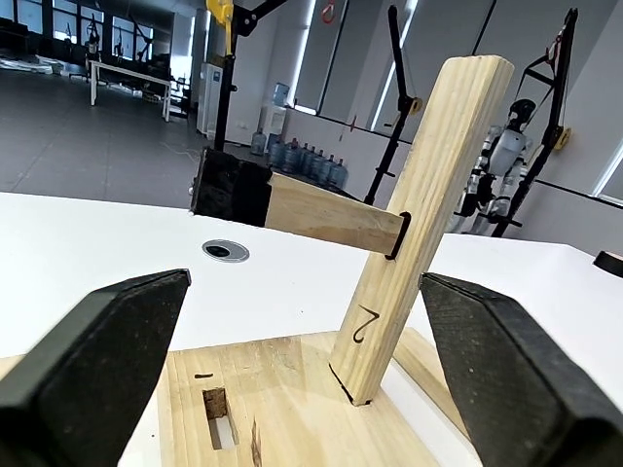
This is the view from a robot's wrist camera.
1. depth from camera for pixel (x=371, y=209)
Use centimeters. Roughly is fine. Digits only.
17
2. Looking at this photo, is pixel (x=206, y=430) or pixel (x=417, y=335) farther from where the picture was taken?
pixel (x=417, y=335)
3. Estimate how far from the lens pixel (x=447, y=332) is. Use centimeters. Roughly is fine. Digits only.
8
4. Less than 5 cm from the camera: is that where pixel (x=136, y=347) is? (Y/N)
N
